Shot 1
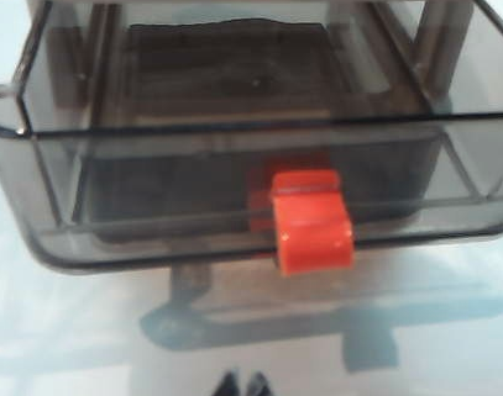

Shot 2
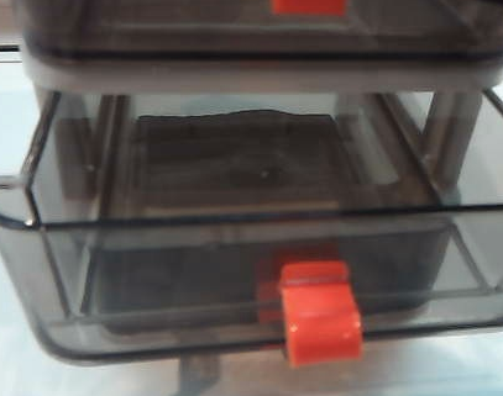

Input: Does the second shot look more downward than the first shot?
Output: no
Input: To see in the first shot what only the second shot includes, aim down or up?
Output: up
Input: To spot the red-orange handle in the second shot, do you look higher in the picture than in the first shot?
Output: no
